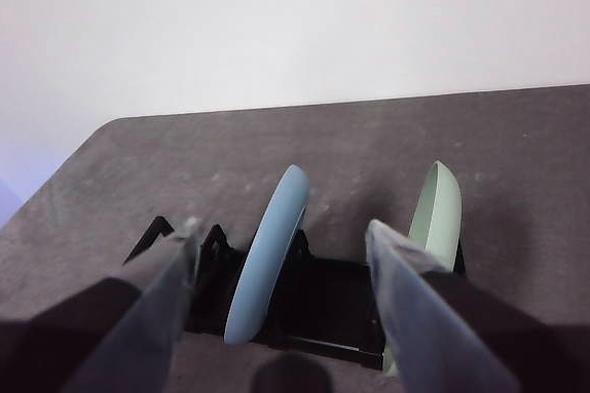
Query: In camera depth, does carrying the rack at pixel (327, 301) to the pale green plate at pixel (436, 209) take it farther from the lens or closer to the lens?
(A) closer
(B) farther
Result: (A)
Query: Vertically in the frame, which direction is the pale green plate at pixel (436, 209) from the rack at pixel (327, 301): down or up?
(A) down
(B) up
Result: (B)
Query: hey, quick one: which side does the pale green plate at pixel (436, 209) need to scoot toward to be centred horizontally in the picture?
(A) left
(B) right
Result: (A)
